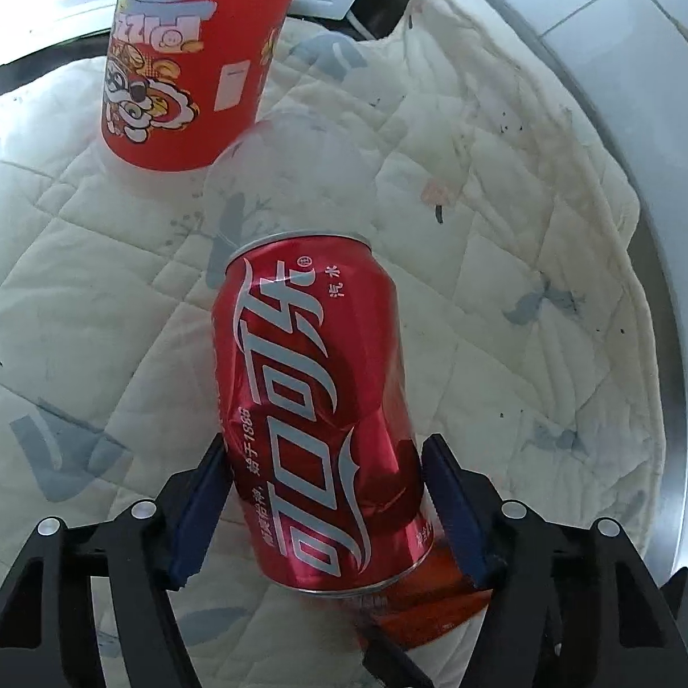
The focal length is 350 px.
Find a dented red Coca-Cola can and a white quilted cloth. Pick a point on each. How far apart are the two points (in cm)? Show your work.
Dented red Coca-Cola can: at (321, 415), depth ≈ 9.8 cm
White quilted cloth: at (42, 324), depth ≈ 10.7 cm
Gap in the image plane ≈ 11.7 cm
Depth gap = 10.7 − 9.8 = 0.9 cm
Straight-line distance = √(gap in the image plane² + depth gap²) = √(11.7² + 0.9²) = 11.7 cm
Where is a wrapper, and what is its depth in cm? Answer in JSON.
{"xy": [429, 603], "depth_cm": 11.8}
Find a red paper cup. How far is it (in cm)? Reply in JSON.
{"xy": [179, 79], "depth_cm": 8.2}
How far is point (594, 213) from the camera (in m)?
0.13
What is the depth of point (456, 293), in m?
0.20
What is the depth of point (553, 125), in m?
0.12
